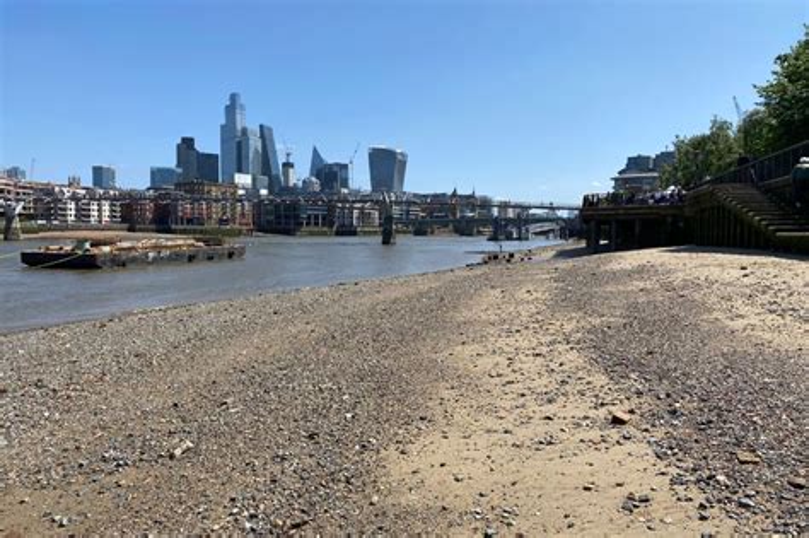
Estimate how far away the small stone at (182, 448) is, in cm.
862.5
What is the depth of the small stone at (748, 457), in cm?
631.1
